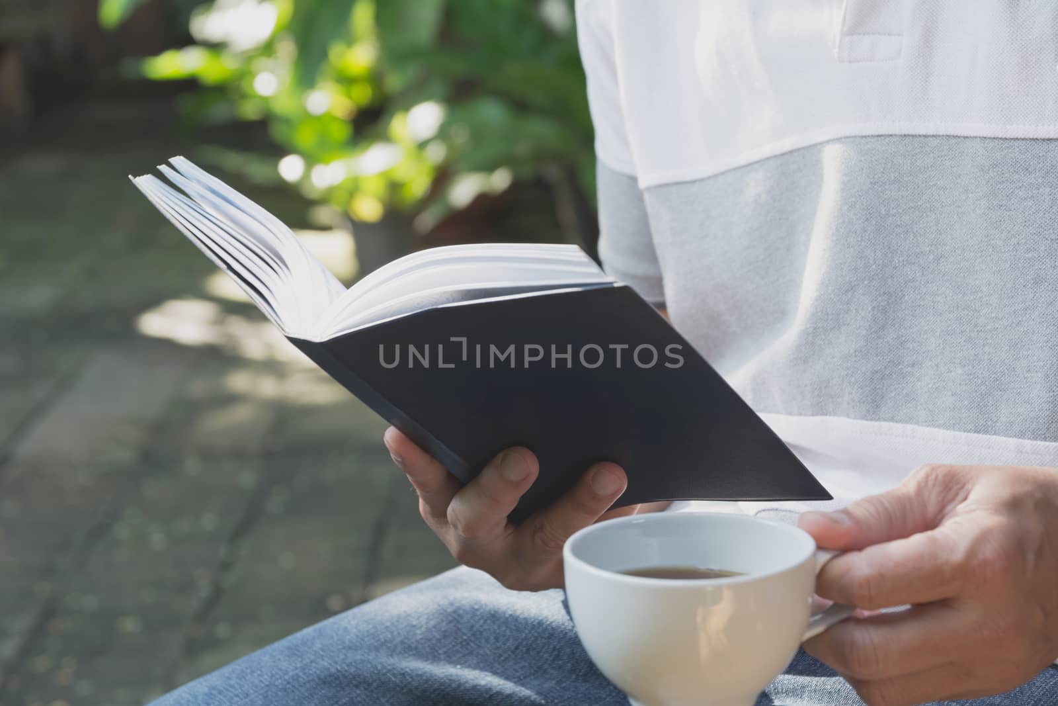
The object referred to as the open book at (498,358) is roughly 26.0 centimetres long.
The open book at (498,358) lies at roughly 63.1 centimetres from the camera.
